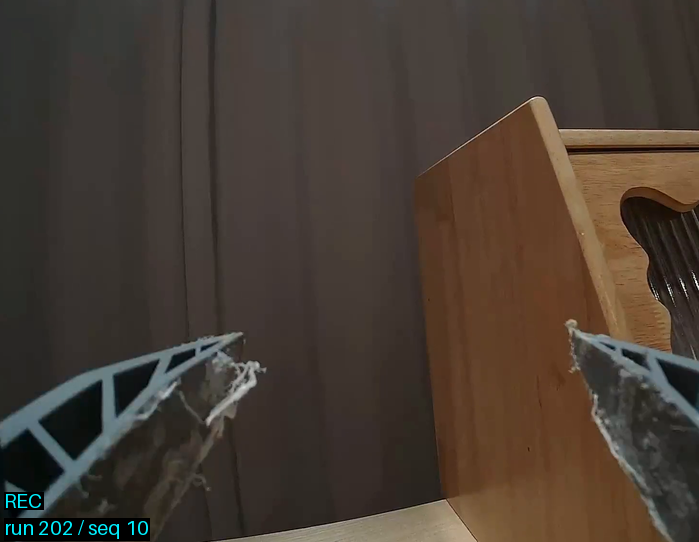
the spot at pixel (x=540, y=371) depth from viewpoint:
305 mm
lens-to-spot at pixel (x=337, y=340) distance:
1094 mm
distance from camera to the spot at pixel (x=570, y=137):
289 mm
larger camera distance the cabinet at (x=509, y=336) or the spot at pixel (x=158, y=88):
the spot at pixel (x=158, y=88)
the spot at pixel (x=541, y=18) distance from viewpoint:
1247 mm
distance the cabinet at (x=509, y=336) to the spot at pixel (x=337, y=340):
769 mm
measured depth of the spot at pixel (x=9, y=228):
981 mm
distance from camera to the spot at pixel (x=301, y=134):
1107 mm
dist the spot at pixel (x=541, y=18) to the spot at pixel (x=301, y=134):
827 mm
